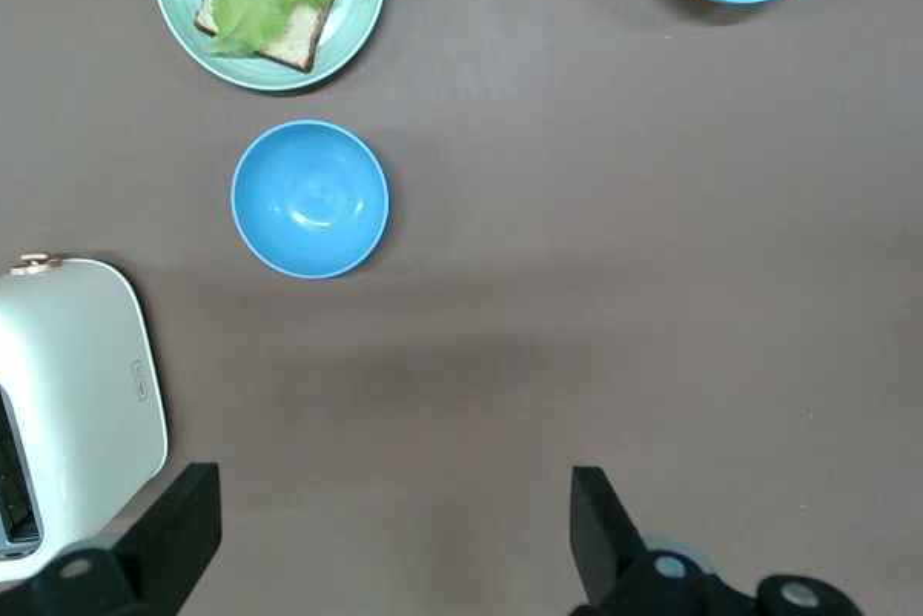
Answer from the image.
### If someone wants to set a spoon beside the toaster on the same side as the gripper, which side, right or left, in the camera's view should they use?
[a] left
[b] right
b

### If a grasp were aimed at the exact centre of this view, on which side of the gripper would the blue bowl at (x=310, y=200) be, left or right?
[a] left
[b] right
a

